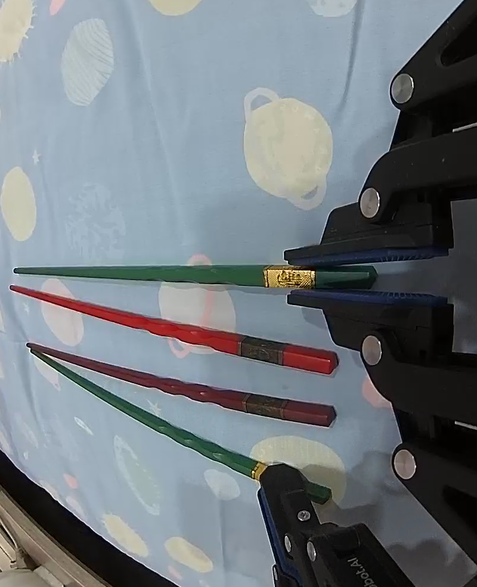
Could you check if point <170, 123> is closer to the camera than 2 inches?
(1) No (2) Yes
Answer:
1
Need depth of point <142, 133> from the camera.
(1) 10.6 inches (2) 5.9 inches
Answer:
2
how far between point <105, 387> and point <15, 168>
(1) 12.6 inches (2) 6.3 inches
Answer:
2
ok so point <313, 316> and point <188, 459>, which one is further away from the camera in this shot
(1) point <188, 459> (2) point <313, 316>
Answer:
1
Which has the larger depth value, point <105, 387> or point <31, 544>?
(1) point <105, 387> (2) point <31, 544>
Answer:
2
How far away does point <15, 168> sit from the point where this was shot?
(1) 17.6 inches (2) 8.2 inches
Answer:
2
